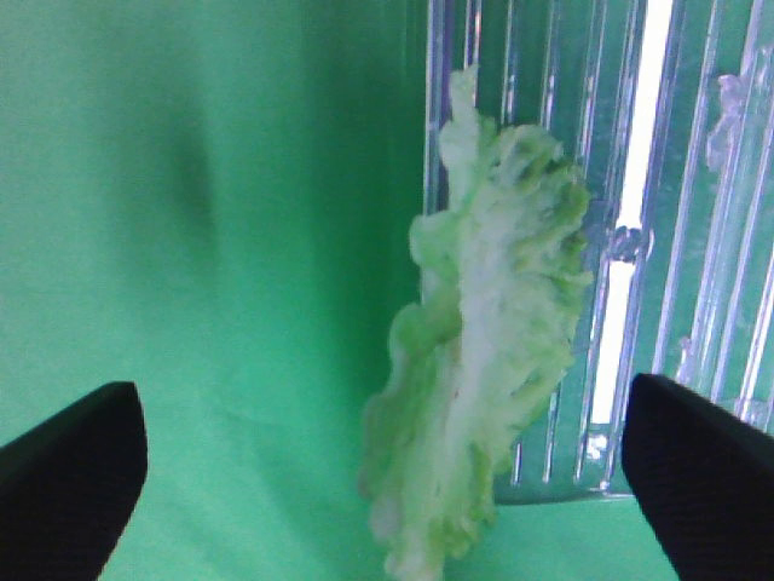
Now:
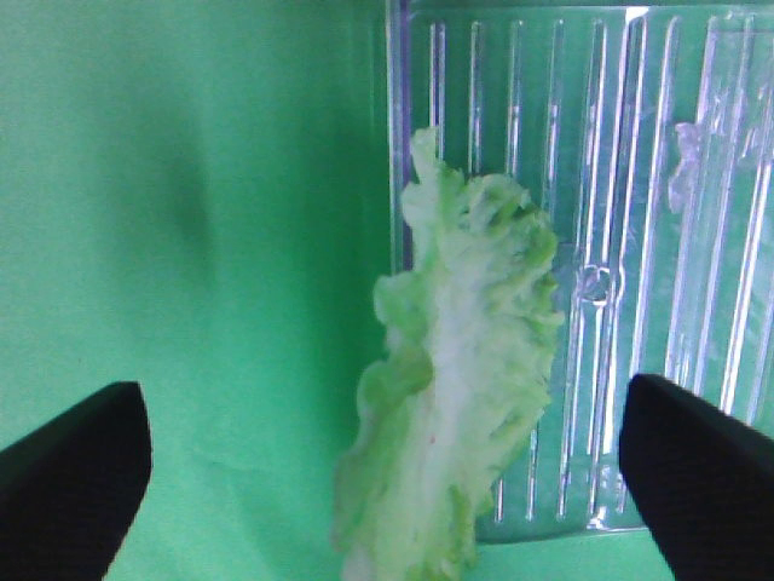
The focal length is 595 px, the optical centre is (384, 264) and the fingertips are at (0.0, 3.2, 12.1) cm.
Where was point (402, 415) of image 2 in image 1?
[430, 364]
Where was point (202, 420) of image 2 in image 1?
[222, 372]
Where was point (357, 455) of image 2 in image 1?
[389, 399]
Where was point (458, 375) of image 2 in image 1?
[483, 331]
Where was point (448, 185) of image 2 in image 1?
[482, 132]
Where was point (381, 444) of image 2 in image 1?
[410, 392]
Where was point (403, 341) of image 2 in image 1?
[436, 286]
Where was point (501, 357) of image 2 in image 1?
[525, 316]
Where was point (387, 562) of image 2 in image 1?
[412, 512]
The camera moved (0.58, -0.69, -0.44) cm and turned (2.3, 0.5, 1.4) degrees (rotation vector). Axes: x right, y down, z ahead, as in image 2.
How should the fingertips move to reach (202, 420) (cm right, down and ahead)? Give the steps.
In image 1: (222, 372)
Lens distortion: small
Without the rotation = (222, 372) rotated by (-2.3, -0.5, -1.4) degrees = (218, 401)
Shift in y = 401 - 420 = -19 px
Pixels from centre = 401 - 264 = 137 px
Depth = (focal length * move down - pixels from centre * move ahead) / shift = (595 * (-0.69) - 137 * (-0.44)) / (-19) = (-410.55 - (-60.28)) / (-19) = -350.27 / (-19) = 18.4 cm
Right of the camera = (x - centre x) * depth / focal length = (202 - 384) * 18.4 / 595 = -5.6 cm
Down from the camera = (y - centre y) * depth / focal length = (420 - 264) * 18.4 / 595 = 4.8 cm
Offset = (right, down, depth) - fingertips = (-5.6, 4.8, 18.4) - (0.0, 3.2, 12.1) = (-5.6, 1.6, 6.3) cm
Would the fingertips close on that exact spot? no
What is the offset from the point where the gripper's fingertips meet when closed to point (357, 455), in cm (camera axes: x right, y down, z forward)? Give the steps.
In image 1: (389, 399)
Lens distortion: small
Without the rotation = (389, 399) rotated by (-2.3, -0.5, -1.4) degrees = (387, 424)
Shift in y = 424 - 455 = -31 px
Pixels from centre = 424 - 264 = 160 px
Depth = (focal length * move down - pixels from centre * move ahead) / shift = (595 * (-0.69) - 160 * (-0.44)) / (-31) = (-410.55 - (-70.4)) / (-31) = -340.15 / (-31) = 11.0 cm
Right of the camera = (x - centre x) * depth / focal length = (357 - 384) * 11.0 / 595 = -0.5 cm
Down from the camera = (y - centre y) * depth / focal length = (455 - 264) * 11.0 / 595 = 3.5 cm
Offset = (right, down, depth) - fingertips = (-0.5, 3.5, 11.0) - (0.0, 3.2, 12.1) = (-0.5, 0.3, -1.1) cm
Would the fingertips close on that exact spot? yes
